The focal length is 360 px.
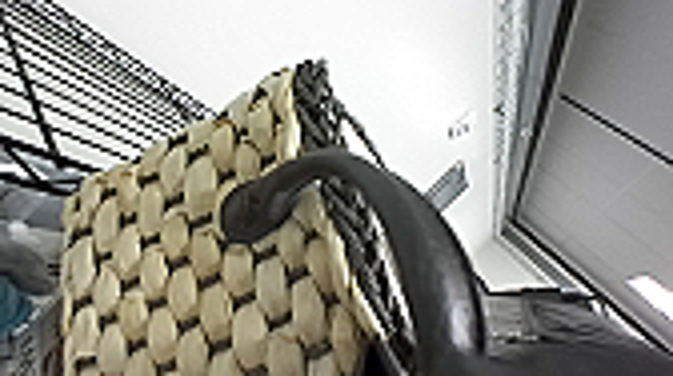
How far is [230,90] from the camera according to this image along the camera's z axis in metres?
0.742

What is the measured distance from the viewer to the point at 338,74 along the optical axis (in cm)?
89.5

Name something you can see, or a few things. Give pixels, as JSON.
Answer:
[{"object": "knobbly weave", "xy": [178, 266]}, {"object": "dark handle", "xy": [402, 226]}]
